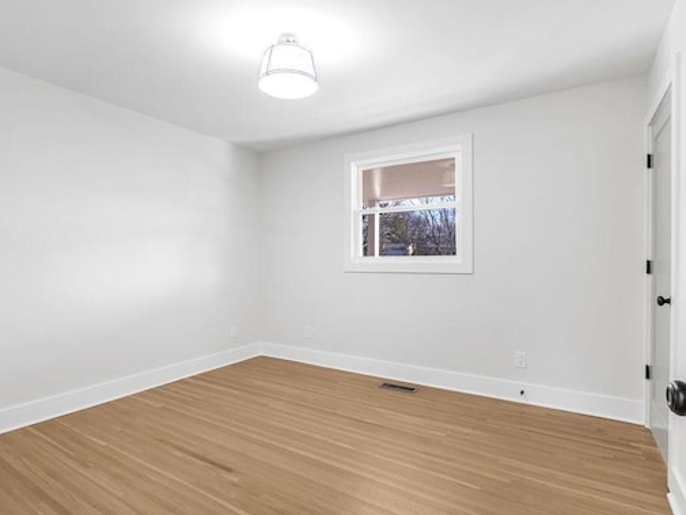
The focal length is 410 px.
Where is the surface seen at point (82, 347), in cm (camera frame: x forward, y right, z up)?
(323, -216, -74)

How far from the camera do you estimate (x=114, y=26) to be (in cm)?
230

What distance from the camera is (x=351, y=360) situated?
14.6 feet

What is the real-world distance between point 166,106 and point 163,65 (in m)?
0.83

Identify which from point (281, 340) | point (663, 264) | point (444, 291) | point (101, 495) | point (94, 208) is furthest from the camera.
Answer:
point (281, 340)

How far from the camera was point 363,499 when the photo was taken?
6.85 feet

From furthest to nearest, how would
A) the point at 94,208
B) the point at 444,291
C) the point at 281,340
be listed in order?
the point at 281,340
the point at 444,291
the point at 94,208

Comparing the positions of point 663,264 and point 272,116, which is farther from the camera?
point 272,116

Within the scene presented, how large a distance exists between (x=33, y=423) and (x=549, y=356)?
4.04 metres

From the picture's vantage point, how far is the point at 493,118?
372 centimetres

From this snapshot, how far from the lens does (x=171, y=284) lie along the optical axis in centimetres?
401

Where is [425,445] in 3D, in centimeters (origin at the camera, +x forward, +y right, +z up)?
(272, 53, -122)

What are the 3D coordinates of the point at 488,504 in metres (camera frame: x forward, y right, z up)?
(2.08, 0.71, -1.22)

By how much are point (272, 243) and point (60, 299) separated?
2454mm

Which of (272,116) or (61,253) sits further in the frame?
(272,116)

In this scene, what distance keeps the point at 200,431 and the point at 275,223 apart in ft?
9.14

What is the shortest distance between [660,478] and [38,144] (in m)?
4.59

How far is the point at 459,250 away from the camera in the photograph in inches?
155

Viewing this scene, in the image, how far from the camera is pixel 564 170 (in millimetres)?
3429

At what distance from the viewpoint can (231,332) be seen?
4.71 metres

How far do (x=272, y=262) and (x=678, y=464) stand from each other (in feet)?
13.1

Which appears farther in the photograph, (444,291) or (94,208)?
(444,291)

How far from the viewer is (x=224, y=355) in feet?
15.0
